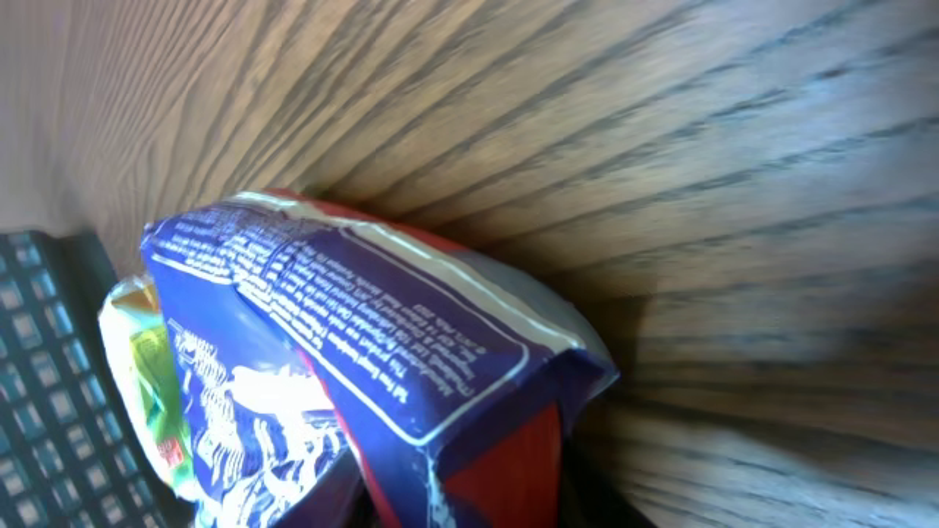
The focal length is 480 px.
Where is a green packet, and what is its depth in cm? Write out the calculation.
Position in the image: (138, 352)
Edges: (119, 284), (179, 496)
Apparent span = √((179 − 119)² + (496 − 284)²) = 220 px
Physical span ≈ 12.2 cm
Depth = focal length × physical span ÷ apparent span = 480 × 12.2 ÷ 220 = 26.6 cm
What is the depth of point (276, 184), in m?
0.169
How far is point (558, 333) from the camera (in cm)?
7.3
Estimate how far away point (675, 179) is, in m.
0.077
